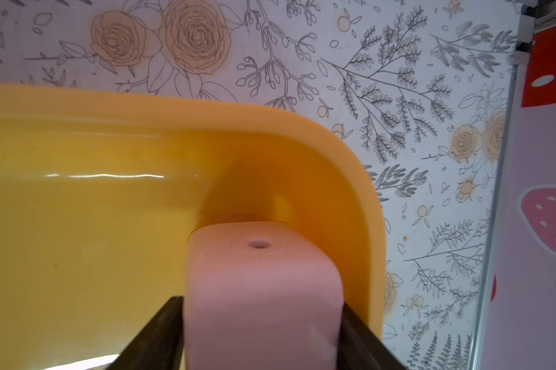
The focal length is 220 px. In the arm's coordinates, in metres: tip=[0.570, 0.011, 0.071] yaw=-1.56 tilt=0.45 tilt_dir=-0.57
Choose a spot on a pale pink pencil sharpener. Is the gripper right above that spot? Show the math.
Pale pink pencil sharpener: at (260, 293)
Spot straight below the gripper: (253, 311)
Gap right in the picture ≈ -0.004 m
Gap up in the picture ≈ 0.023 m
Picture right, in the arm's axes = (cos(yaw), sin(yaw)) = (cos(-1.56), sin(-1.56)) = (0.011, -1.000)
Picture up, in the arm's axes = (-sin(yaw), cos(yaw)) = (1.000, 0.011)
Move = gap right × picture right + gap up × picture up = -0.004 × (0.011, -1.000) + 0.023 × (1.000, 0.011) = (0.023, 0.004) m
Target = tip + move = (0.570, 0.011) + (0.023, 0.004) = (0.593, 0.015) m
Length of the move = √(0.023² + 0.004²) = 0.023 m
Lined up (within 0.02 m)? 0.023 ≥ 0.02, so no
